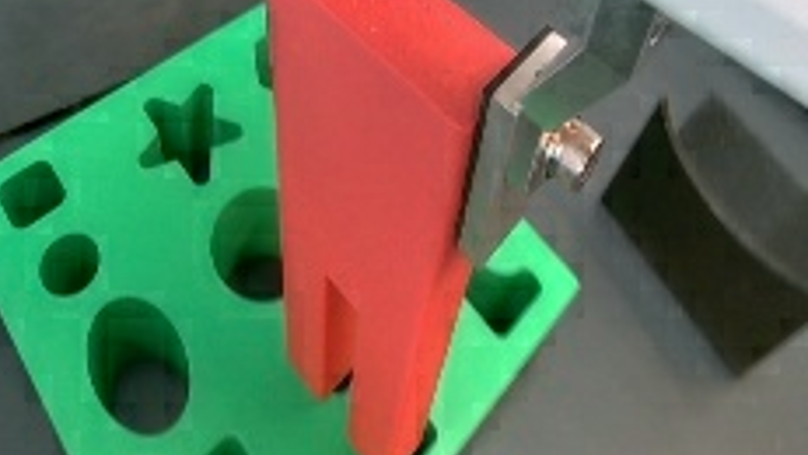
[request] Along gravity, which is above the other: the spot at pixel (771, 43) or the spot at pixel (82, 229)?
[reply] The spot at pixel (771, 43)
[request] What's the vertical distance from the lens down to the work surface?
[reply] 280 millimeters
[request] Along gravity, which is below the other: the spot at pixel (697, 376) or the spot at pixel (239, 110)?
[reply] The spot at pixel (697, 376)
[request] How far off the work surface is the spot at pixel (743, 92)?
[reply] 0 millimeters
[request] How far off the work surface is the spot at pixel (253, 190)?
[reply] 47 millimeters
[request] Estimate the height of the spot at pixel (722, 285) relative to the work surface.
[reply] 31 millimeters
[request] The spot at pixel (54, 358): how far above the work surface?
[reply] 49 millimeters
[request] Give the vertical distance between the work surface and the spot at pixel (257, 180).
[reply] 49 millimeters
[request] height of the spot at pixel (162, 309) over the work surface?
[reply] 49 millimeters
